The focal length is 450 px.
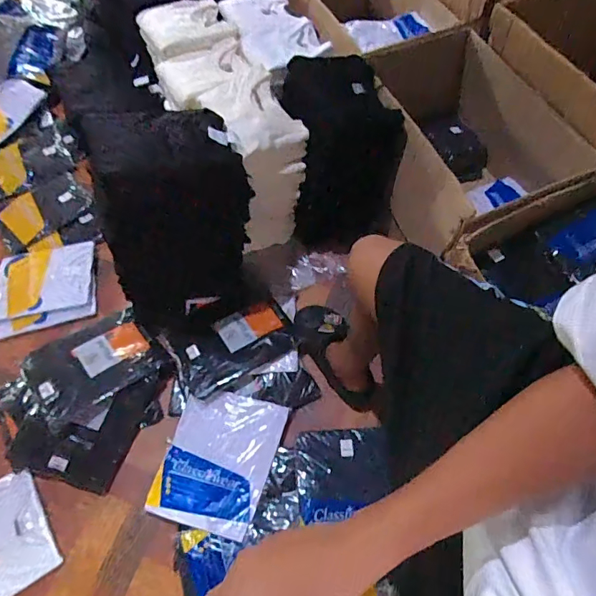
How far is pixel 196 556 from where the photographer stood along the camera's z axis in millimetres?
852

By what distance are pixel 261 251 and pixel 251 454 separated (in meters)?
0.499

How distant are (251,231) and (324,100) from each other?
372 millimetres

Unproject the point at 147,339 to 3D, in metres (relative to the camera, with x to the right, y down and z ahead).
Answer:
(-0.337, 0.099, 1.083)

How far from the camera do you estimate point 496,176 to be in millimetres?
1291

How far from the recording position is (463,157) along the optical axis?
50.68 inches

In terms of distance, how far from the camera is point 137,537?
2.948 feet

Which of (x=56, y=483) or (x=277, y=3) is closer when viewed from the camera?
(x=56, y=483)

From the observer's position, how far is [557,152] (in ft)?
3.918

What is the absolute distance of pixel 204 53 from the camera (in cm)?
116.5

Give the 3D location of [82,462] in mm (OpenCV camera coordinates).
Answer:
(-428, 336, 959)

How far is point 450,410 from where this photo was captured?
90.7 centimetres

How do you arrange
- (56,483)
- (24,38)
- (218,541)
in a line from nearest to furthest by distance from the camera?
(218,541) → (56,483) → (24,38)

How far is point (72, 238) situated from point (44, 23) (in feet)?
2.784

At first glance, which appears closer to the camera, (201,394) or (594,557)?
(594,557)

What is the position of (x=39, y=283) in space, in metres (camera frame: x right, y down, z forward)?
(-0.636, -0.034, 1.209)

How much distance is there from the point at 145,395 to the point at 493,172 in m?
1.108

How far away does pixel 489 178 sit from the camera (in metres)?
1.289

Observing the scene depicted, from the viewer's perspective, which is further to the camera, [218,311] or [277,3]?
[277,3]

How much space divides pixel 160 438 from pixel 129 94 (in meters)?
1.060

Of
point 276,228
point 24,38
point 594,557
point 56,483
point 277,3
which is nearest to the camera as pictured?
point 594,557

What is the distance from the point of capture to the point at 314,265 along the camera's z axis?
3.899 feet

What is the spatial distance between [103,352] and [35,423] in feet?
0.612
